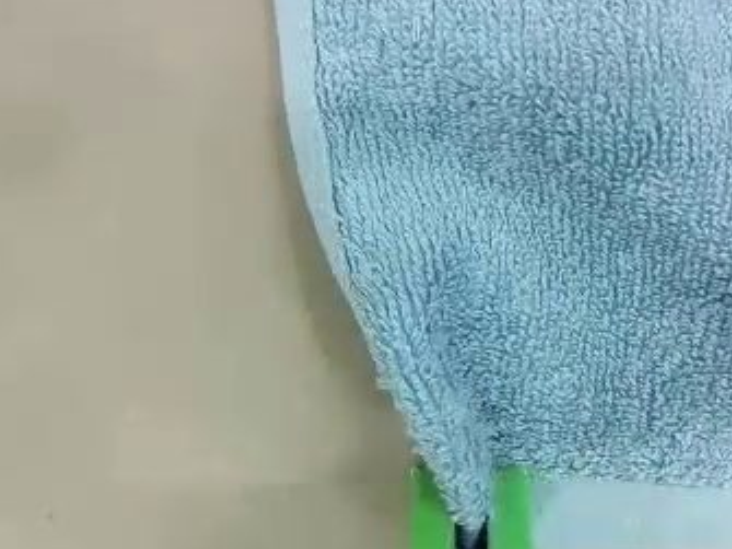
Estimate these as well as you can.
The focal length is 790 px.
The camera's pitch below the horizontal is 69°.
